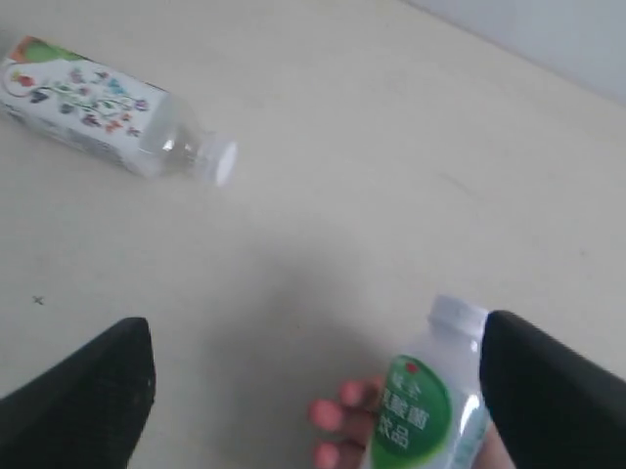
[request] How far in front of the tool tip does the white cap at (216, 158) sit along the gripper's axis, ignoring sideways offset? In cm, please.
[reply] 24.6 cm
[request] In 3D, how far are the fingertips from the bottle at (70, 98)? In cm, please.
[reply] 30.3 cm
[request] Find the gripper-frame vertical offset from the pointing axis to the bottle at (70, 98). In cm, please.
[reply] up 3.1 cm
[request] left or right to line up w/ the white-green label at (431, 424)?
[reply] right
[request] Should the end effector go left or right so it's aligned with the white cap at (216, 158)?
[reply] left
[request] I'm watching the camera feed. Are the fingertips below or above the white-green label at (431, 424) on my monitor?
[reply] above
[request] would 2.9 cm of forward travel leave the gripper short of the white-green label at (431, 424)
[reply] yes
